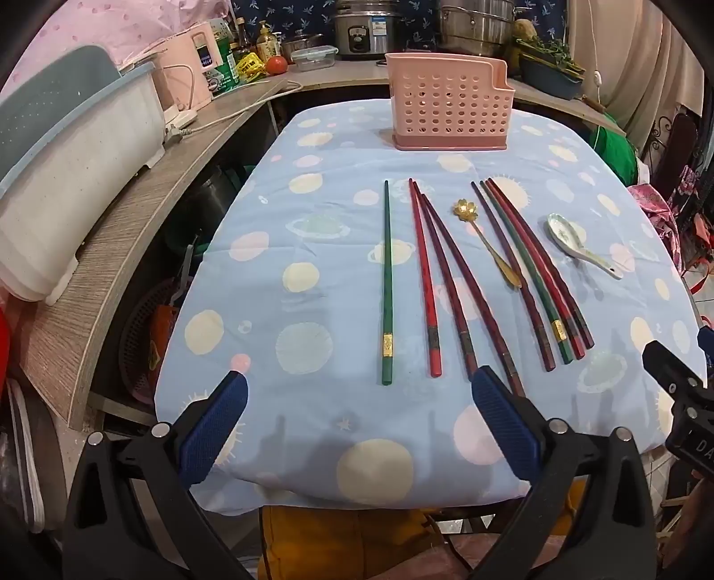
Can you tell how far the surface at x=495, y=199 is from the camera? 28.4 cm
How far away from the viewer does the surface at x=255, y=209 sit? 31.9 cm
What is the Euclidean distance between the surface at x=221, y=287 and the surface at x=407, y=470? 23.8 cm
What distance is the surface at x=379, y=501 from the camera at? 14.6 cm
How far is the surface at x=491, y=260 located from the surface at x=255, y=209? 27.8 cm
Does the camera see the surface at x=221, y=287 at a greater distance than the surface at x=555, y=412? yep
